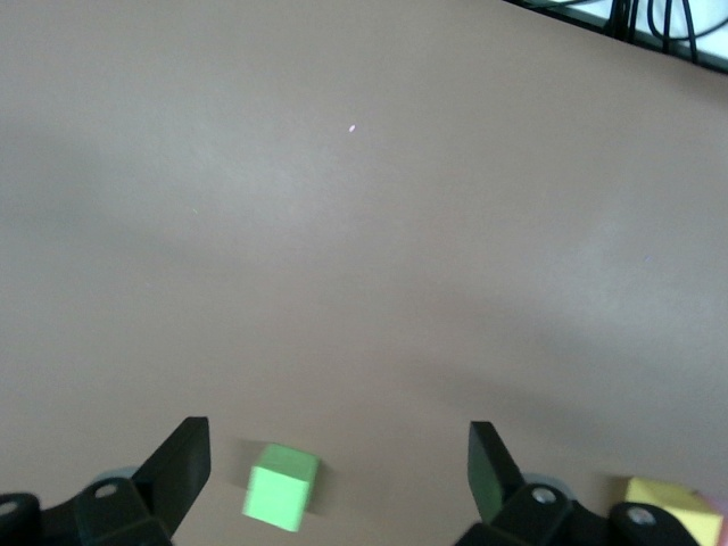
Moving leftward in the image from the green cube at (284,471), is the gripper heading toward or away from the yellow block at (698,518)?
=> Away from
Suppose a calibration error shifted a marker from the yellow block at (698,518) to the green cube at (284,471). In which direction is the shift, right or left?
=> Left
